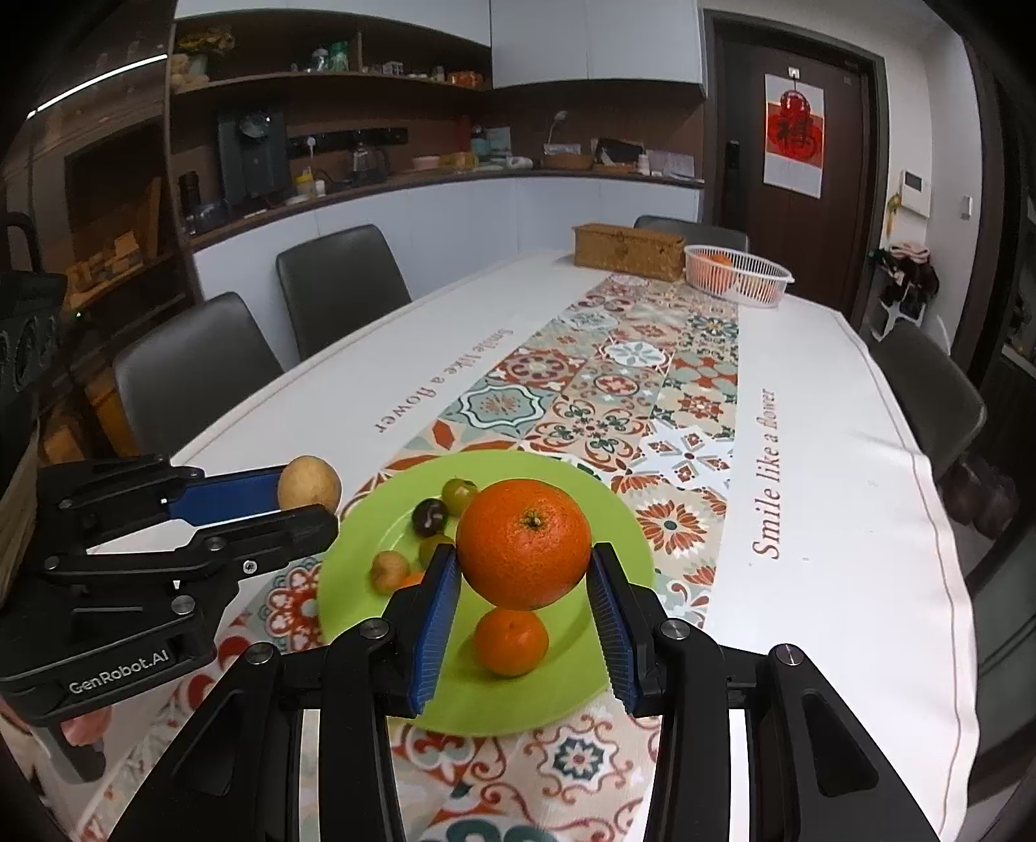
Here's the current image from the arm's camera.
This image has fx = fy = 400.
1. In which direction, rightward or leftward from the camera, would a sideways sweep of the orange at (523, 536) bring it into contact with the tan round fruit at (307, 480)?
leftward
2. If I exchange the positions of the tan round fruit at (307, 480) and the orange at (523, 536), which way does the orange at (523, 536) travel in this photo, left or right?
left
